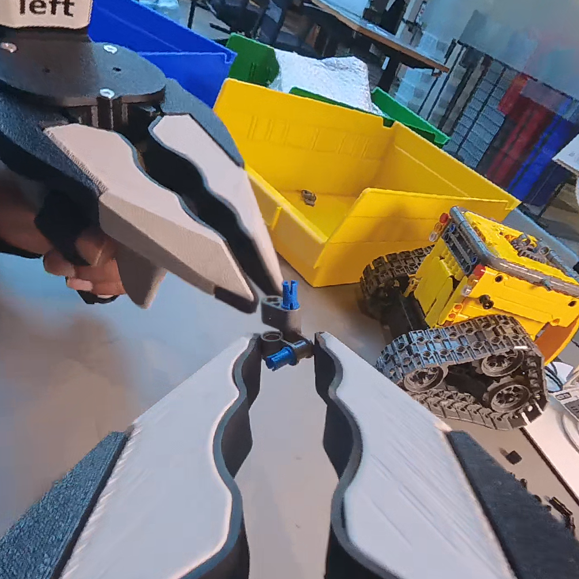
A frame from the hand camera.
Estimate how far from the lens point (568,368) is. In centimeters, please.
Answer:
48.9
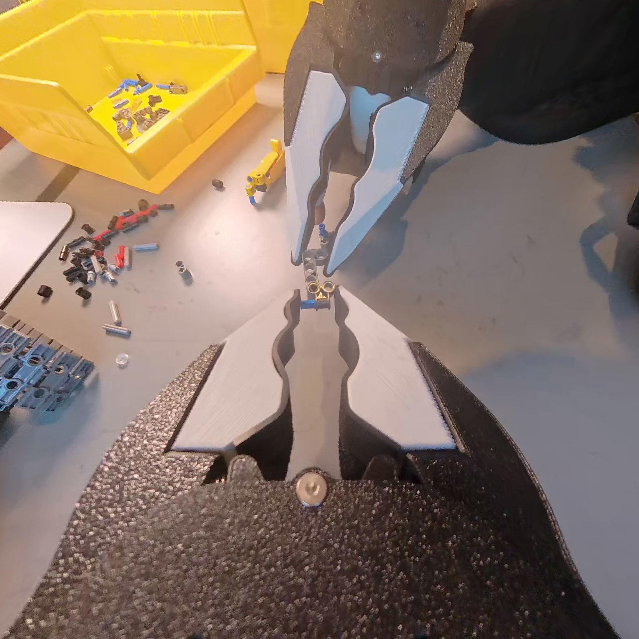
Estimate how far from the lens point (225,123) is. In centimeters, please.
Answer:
31.5
